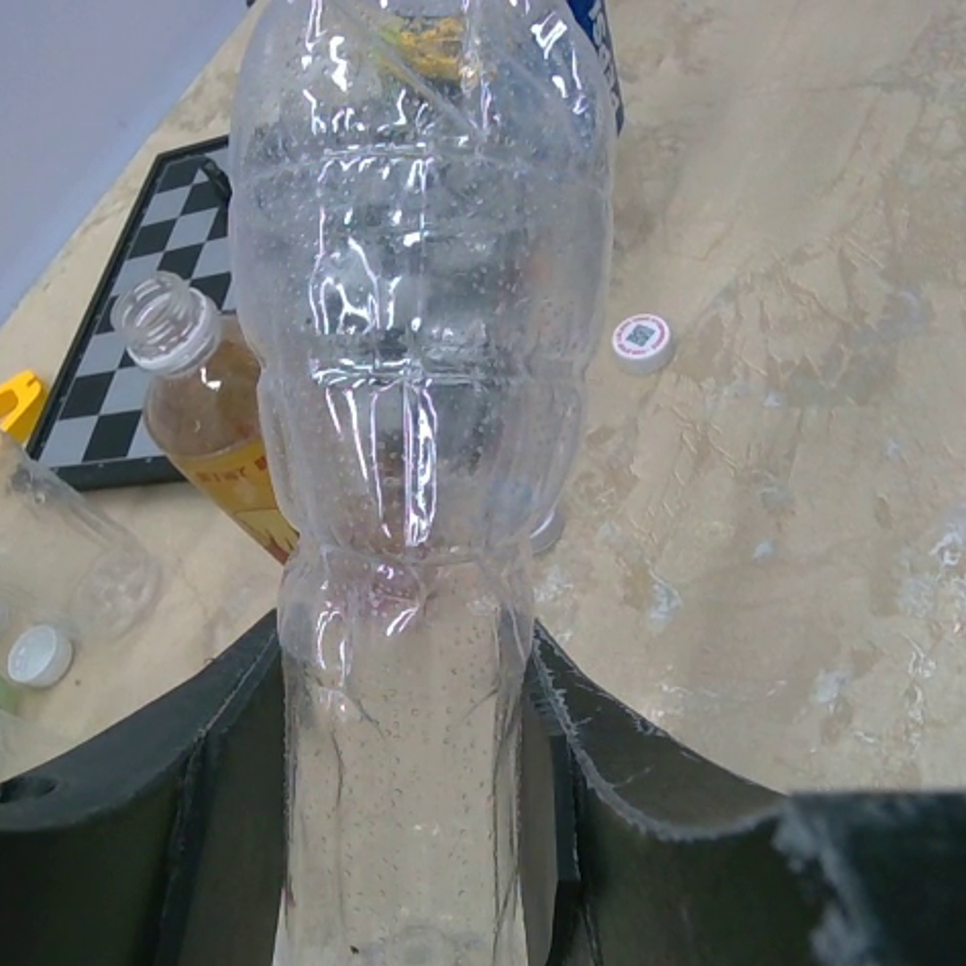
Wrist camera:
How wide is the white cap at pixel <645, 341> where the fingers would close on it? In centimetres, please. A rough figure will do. Roughly 3 cm.
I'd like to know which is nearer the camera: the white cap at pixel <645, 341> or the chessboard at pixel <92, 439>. It looks like the white cap is nearer.
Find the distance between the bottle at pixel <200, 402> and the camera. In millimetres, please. That's 260 mm.
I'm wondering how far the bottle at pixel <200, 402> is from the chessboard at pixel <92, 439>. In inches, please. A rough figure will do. It's about 10 in.
